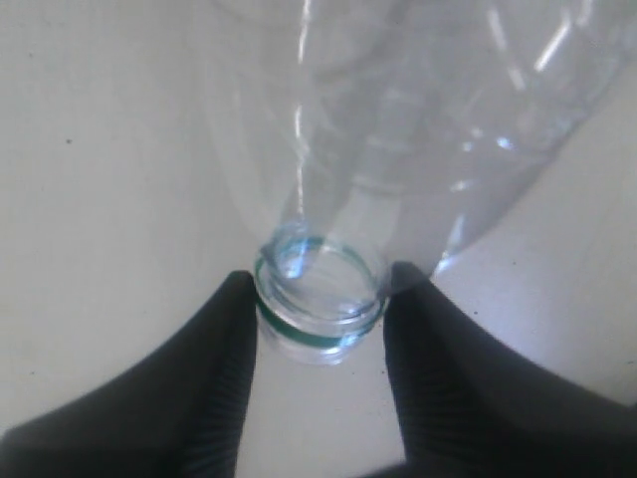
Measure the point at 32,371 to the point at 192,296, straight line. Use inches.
3.3 in
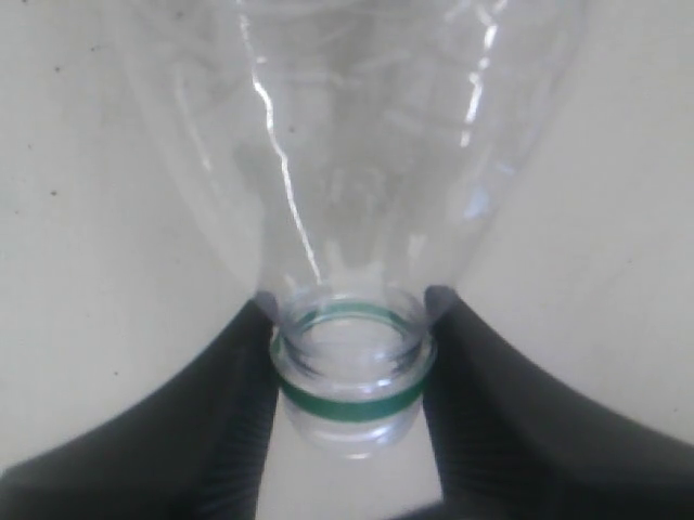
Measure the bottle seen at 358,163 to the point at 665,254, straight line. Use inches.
3.5 in
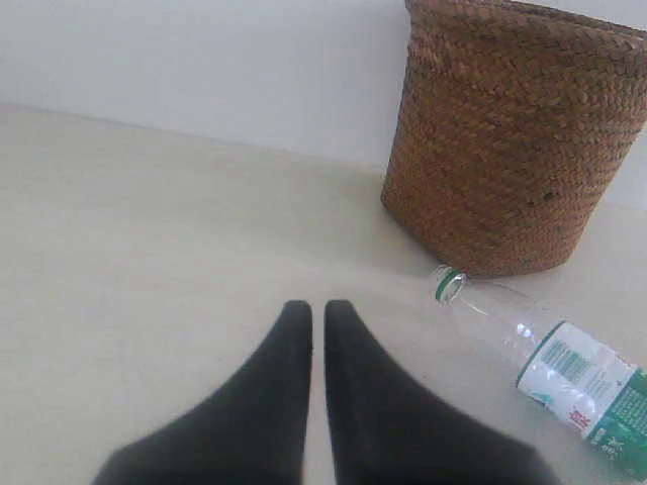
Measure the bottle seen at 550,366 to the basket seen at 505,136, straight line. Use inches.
7.1 in
